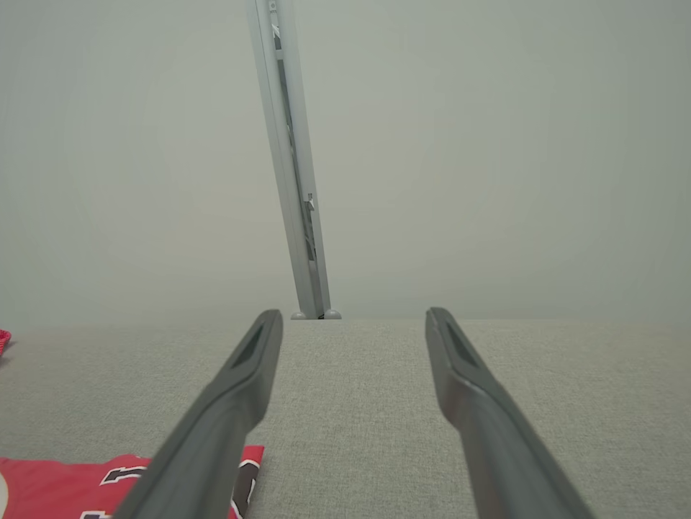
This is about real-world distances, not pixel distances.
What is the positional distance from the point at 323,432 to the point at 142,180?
0.703 meters

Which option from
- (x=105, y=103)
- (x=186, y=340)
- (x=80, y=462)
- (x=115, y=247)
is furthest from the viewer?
(x=115, y=247)

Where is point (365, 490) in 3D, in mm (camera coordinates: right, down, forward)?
(13, 153, 233)

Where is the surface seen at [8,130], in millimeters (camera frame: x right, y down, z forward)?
(-750, -288, 760)

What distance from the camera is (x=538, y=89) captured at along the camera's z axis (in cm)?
58.3

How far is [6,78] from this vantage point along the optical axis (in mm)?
718

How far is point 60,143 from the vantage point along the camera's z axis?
0.755m

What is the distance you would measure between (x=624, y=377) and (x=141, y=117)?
868 mm

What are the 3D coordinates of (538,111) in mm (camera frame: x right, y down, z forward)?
(329, -252, 594)

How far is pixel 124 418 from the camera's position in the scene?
32.0cm

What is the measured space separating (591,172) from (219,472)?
73.7 centimetres

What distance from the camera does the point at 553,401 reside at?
299 millimetres

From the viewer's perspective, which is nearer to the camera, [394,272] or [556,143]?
[556,143]

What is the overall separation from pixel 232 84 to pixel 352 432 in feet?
2.085

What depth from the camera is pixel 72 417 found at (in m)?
0.330

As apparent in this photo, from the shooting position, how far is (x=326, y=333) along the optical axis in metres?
0.445

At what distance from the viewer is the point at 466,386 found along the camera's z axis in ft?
0.242

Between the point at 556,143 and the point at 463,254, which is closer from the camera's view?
the point at 556,143

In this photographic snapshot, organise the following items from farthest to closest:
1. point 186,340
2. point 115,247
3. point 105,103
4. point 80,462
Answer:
point 115,247 > point 105,103 > point 186,340 > point 80,462

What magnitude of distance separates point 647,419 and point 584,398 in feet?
0.146

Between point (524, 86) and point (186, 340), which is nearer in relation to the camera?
point (186, 340)

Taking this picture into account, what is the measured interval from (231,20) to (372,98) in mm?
284

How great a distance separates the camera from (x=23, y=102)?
73.3 cm
